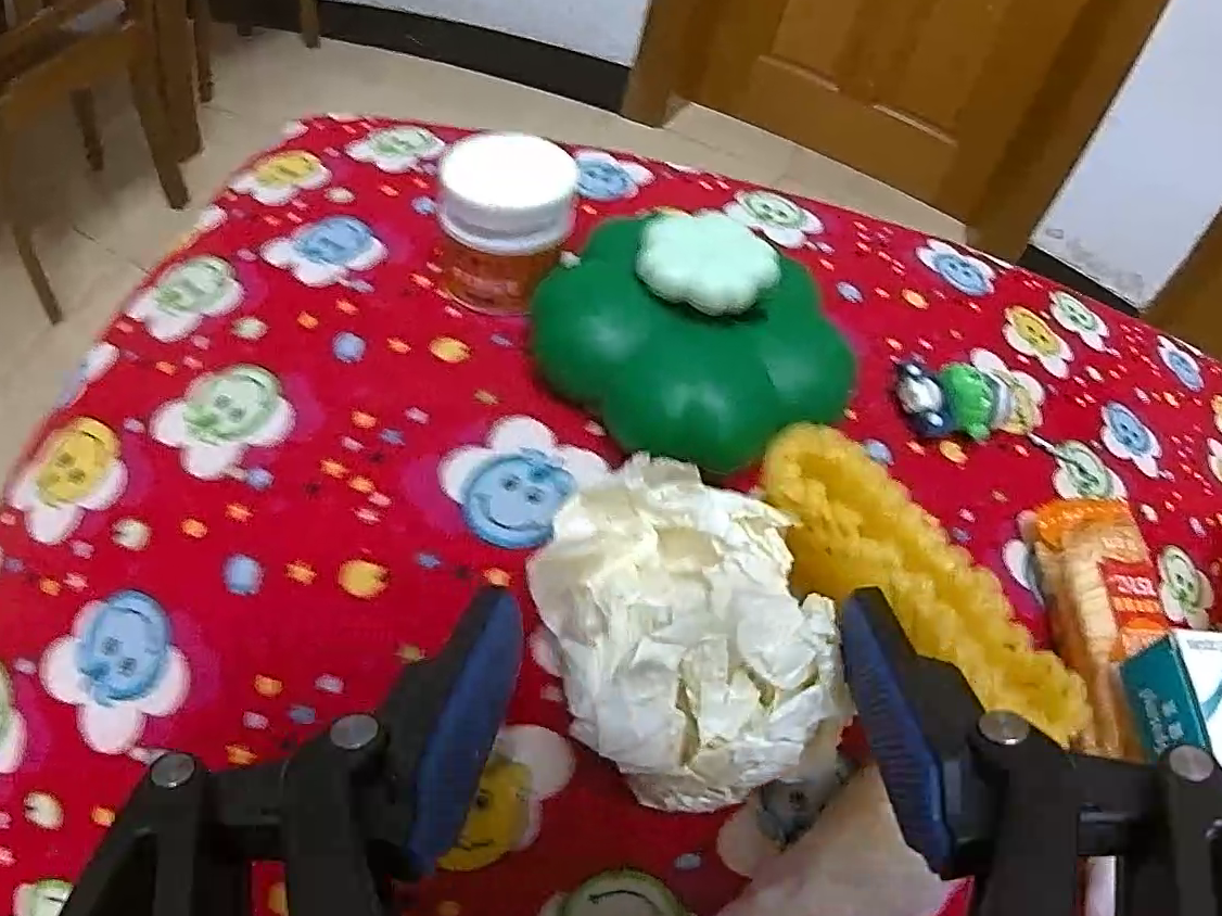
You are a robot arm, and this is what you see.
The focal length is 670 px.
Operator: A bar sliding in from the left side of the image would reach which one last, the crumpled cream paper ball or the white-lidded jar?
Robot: The crumpled cream paper ball.
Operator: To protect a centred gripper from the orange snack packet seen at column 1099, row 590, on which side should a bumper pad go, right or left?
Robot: Right.
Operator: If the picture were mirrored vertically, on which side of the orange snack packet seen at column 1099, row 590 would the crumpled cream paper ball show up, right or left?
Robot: Left.
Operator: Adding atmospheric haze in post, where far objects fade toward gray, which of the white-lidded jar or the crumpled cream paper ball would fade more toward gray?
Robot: The white-lidded jar.
